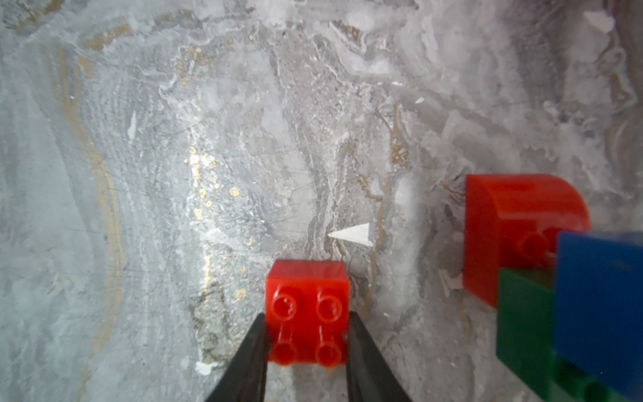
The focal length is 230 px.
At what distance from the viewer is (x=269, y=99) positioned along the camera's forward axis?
0.334 feet

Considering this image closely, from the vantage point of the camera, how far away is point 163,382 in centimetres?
11.0

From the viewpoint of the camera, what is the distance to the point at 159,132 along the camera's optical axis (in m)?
0.10

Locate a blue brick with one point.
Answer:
[598,295]

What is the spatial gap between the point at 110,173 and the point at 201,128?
1.90 inches

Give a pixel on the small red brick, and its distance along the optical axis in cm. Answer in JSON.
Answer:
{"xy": [307, 306], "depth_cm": 8.4}

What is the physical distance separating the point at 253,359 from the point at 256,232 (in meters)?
0.05

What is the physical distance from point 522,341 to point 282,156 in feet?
0.35

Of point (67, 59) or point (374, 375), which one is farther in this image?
point (67, 59)

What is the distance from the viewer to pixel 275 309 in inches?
3.22

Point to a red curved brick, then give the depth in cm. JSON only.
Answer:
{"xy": [514, 215], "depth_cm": 8.1}

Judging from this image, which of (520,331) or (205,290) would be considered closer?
(520,331)

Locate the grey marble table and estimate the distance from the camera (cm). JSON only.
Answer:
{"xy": [173, 173], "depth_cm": 10.5}

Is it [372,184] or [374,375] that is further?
[372,184]

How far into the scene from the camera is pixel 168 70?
4.05 inches

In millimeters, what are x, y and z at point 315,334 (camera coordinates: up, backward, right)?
(-48, -84, 3)

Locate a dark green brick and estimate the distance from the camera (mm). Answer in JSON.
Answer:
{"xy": [522, 314], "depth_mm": 74}

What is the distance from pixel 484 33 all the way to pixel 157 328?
0.20 metres

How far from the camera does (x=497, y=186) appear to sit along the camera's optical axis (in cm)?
8.8

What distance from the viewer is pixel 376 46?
0.326 feet

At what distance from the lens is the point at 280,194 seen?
104 millimetres

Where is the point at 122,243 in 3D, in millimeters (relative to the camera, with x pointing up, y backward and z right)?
(-20, -107, -89)
